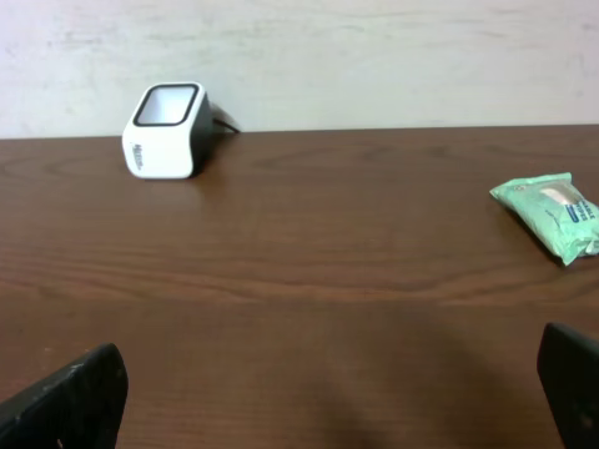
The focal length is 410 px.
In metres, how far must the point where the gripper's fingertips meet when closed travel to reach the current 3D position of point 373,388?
0.19

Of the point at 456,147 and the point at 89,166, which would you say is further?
the point at 89,166

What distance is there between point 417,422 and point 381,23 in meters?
0.44

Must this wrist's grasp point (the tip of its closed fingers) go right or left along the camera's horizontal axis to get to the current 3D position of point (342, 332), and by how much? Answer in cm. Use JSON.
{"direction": "right", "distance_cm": 2.8}

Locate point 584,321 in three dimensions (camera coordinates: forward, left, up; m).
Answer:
(0.288, -0.212, -0.072)

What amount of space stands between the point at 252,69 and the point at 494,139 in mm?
335

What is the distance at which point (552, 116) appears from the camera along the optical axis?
53.8 centimetres

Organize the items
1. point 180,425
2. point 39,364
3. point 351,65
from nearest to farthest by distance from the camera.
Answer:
point 180,425 < point 39,364 < point 351,65

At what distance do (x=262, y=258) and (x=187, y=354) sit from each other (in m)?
0.11

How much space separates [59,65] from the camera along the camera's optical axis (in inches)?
23.10

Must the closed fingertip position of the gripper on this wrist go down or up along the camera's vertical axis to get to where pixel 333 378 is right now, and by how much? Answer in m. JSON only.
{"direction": "down", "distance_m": 0.069}

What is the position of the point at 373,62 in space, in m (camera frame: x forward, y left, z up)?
(0.518, -0.097, 0.209)

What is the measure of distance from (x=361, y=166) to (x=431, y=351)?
0.27 metres

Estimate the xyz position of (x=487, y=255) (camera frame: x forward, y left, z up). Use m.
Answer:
(0.354, -0.169, -0.027)

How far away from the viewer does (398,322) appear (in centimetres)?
30.4

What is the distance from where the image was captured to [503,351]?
27.4cm

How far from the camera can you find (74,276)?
0.38 metres

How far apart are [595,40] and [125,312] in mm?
611

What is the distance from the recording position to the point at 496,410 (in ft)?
0.79

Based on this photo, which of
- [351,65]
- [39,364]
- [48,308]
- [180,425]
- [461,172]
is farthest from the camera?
[351,65]

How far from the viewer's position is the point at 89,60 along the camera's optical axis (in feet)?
1.89

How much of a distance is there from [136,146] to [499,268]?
16.24 inches

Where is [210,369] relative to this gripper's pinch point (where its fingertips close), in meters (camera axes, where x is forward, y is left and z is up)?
(0.190, 0.066, -0.067)

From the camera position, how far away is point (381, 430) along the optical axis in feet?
0.79

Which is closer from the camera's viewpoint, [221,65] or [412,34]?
[412,34]

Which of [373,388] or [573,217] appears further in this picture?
[573,217]

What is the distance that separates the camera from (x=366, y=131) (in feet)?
1.86
